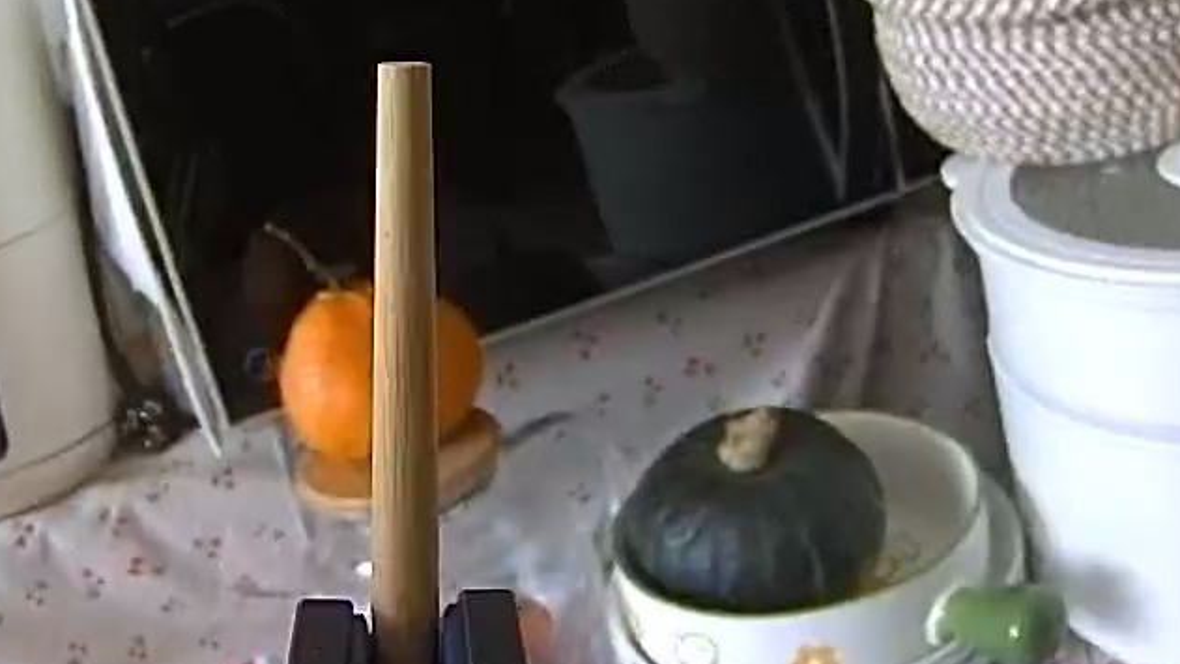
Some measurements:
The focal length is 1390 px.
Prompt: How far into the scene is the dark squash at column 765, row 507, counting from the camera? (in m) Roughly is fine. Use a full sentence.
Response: The depth of the dark squash at column 765, row 507 is 0.50 metres.

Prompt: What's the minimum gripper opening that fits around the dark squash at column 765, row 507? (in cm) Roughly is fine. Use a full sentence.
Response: The dark squash at column 765, row 507 is roughly 10 centimetres across.

